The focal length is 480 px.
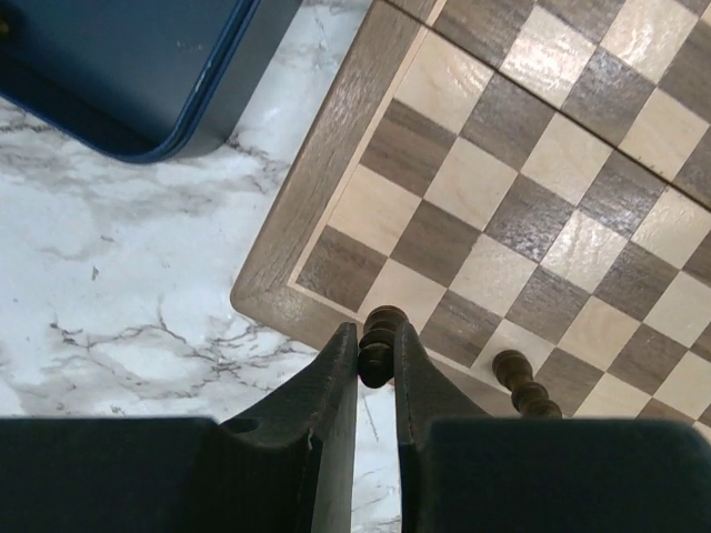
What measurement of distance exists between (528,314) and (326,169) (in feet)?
0.370

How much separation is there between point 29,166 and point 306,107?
0.128 meters

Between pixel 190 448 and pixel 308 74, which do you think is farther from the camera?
pixel 308 74

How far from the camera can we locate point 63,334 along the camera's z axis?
0.254m

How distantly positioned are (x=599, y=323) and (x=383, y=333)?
13.6 centimetres

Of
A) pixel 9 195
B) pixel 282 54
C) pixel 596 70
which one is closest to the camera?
pixel 596 70

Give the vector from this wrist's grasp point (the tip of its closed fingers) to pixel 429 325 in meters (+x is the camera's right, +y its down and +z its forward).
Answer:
(0.027, 0.007, 0.072)

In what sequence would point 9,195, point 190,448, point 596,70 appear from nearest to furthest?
point 190,448 → point 596,70 → point 9,195

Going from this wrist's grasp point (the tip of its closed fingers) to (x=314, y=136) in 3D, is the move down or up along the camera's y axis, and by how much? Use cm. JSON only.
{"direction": "up", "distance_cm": 7.4}

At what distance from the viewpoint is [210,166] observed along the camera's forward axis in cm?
22.9

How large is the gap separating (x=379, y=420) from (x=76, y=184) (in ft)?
0.621

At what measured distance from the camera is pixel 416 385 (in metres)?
0.091

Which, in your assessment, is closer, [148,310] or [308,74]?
[308,74]

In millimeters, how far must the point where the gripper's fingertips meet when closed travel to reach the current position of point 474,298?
83

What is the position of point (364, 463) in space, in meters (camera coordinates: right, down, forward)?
(0.006, 0.112, 0.272)

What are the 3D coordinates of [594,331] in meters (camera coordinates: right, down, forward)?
(0.114, 0.031, 0.219)

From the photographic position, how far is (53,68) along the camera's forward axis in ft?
0.714

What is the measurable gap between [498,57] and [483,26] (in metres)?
0.013

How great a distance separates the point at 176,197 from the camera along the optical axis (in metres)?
0.233

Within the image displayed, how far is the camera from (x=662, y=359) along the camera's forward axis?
22.2 centimetres

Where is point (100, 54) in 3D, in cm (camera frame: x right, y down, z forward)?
(-10.8, -9.0, 21.6)

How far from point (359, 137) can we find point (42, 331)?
188mm

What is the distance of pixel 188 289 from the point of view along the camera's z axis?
24.6cm

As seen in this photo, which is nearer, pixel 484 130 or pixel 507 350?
pixel 484 130

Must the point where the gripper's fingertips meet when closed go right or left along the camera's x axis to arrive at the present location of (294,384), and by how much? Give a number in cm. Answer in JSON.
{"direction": "left", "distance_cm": 1.9}

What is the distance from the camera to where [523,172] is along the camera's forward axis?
0.654ft

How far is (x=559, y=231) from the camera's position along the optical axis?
20.6 cm
